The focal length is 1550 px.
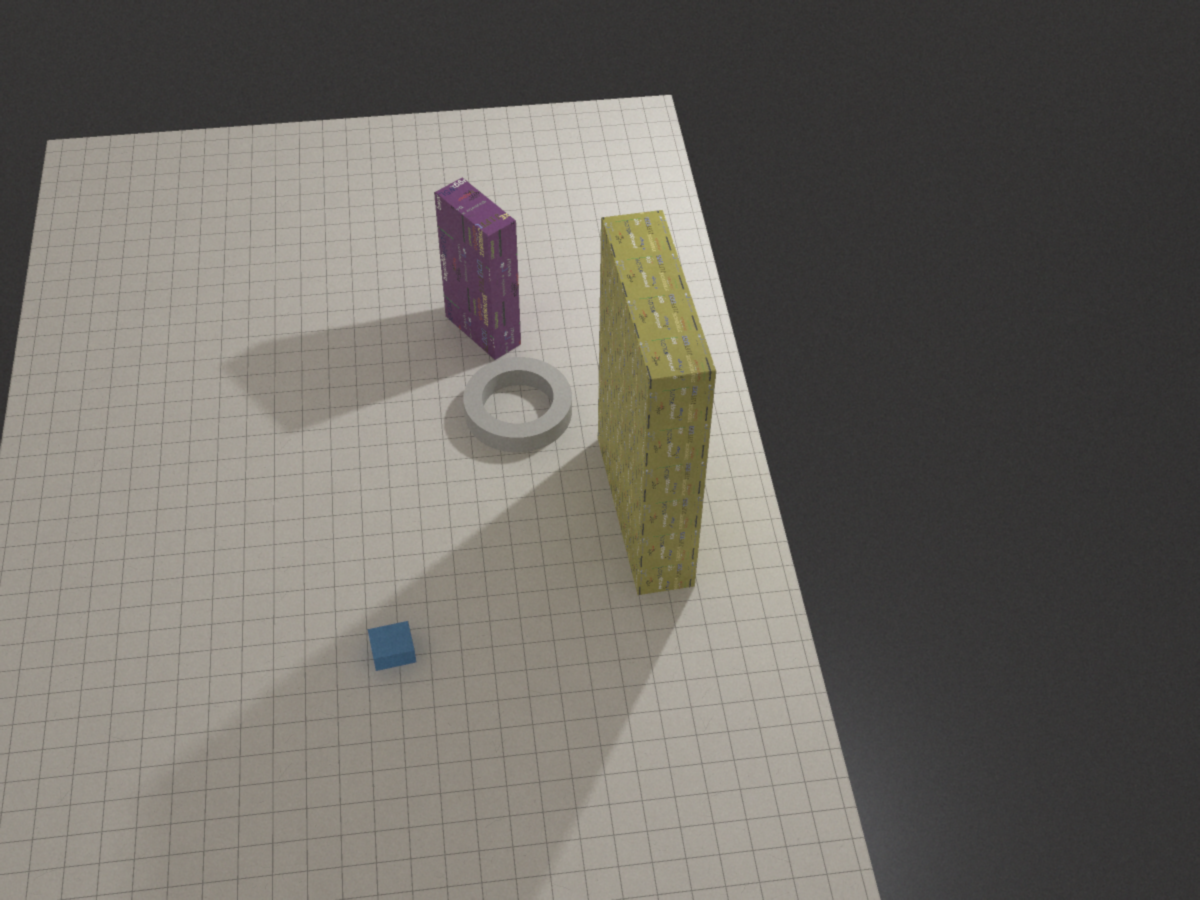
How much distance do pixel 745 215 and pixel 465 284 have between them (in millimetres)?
1244

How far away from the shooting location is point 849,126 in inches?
117.21

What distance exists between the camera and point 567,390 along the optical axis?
1643 millimetres

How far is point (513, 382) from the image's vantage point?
1676 millimetres

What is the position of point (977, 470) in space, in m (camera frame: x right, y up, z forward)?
(0.592, -0.032, 2.430)

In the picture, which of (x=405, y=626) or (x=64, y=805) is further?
(x=405, y=626)

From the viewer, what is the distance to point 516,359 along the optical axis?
167.1 centimetres

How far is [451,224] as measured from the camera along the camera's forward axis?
161.2 cm

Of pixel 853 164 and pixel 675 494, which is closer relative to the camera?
pixel 675 494

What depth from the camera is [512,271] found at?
162.6 centimetres

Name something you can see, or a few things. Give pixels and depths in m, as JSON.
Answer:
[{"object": "block", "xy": [392, 645], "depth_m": 1.439}]

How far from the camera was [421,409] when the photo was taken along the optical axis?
5.433 ft

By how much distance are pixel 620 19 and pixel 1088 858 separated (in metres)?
1.94

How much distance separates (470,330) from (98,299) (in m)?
0.43

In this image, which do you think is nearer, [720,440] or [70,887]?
[70,887]

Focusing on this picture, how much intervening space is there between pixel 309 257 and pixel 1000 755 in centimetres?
113.2

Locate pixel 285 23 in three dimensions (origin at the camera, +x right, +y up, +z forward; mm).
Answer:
(-644, 874, 3173)

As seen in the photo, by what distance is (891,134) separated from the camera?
296.3cm
